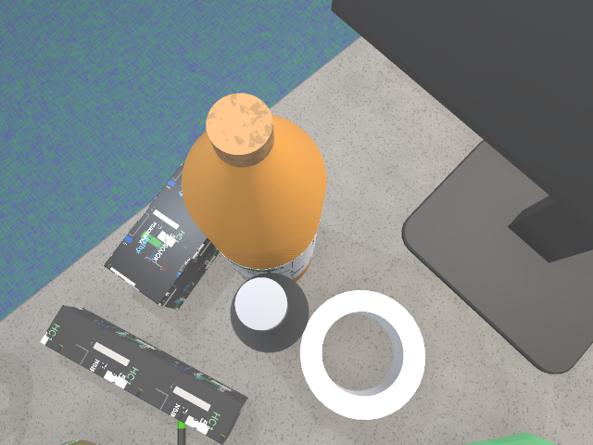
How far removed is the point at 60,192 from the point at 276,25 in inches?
28.65

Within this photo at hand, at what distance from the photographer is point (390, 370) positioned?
1.597 ft

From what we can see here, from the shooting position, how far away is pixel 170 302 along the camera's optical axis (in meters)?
0.462

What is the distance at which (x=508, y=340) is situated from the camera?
0.492 metres

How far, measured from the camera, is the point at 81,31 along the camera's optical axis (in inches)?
52.69

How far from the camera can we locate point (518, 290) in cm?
50.0

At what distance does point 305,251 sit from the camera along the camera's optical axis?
36.9 cm

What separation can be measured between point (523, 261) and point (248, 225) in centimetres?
35.9

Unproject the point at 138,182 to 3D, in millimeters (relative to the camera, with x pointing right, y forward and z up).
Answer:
(-404, 1237, 103)

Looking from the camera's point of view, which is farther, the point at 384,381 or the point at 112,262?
the point at 384,381

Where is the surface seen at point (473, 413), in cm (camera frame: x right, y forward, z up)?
(17.6, 48.1, -18.9)

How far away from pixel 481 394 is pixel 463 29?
0.348 meters

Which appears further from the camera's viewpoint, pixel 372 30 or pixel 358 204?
pixel 358 204

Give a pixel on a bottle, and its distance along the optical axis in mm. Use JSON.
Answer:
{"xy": [256, 188], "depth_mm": 246}

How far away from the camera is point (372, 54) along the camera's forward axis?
0.574 meters

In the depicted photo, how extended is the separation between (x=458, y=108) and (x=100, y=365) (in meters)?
0.391

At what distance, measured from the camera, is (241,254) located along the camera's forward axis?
0.986ft
